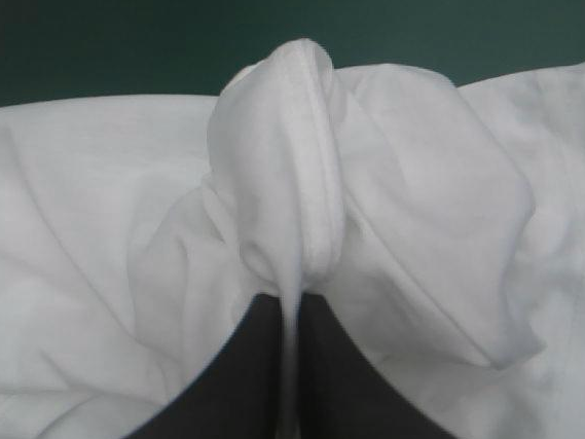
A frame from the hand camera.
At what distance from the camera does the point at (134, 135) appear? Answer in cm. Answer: Maybe 22.6 centimeters.
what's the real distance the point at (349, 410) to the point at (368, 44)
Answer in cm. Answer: Roughly 15.6 centimeters.
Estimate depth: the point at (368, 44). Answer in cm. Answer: Around 19.6 centimeters.
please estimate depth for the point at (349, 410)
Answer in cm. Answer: The depth is 7.4 centimeters.
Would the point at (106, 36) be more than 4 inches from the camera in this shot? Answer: Yep
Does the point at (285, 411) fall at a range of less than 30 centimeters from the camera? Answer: Yep
